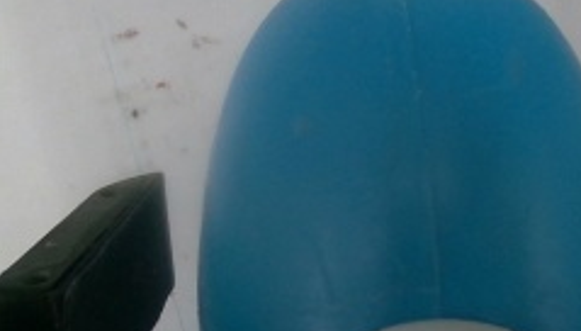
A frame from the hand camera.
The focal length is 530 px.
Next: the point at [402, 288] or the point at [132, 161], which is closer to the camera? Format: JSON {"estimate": "point at [402, 288]"}
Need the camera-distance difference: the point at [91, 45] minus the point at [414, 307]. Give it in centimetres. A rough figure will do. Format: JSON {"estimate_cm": 15}
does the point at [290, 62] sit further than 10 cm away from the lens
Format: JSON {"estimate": false}
